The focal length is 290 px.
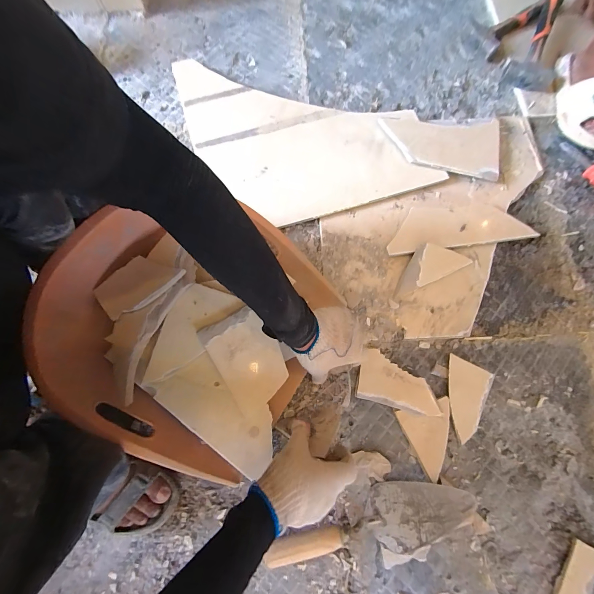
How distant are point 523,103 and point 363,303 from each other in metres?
0.646

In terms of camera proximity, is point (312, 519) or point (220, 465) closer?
point (312, 519)

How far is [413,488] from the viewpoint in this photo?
0.464m

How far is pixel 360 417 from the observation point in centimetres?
51.3

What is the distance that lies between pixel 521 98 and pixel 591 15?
295mm

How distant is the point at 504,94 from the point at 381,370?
74.9 centimetres

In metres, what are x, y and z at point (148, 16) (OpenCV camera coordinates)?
(-0.379, -0.718, 0.756)

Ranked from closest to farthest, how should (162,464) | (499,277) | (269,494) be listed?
1. (269,494)
2. (162,464)
3. (499,277)

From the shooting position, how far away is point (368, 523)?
1.522 ft

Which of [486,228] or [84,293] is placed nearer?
[84,293]

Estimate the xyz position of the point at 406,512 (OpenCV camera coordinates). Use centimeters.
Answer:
(17.2, 33.7, 45.5)

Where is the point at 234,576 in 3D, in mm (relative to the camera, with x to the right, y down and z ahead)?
(-67, 303, 315)

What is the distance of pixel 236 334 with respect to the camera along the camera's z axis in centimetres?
45.4

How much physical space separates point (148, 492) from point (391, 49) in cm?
108.4

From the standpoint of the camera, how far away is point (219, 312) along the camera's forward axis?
46.5 centimetres

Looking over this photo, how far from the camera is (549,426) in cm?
51.2

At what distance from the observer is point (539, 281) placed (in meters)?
0.586

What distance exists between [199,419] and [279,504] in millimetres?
189

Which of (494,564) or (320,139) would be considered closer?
(494,564)

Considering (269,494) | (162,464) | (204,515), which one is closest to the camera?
(269,494)

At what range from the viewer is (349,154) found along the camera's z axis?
0.628m

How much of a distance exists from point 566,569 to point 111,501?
70.9 centimetres

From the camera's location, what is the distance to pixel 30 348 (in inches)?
14.84
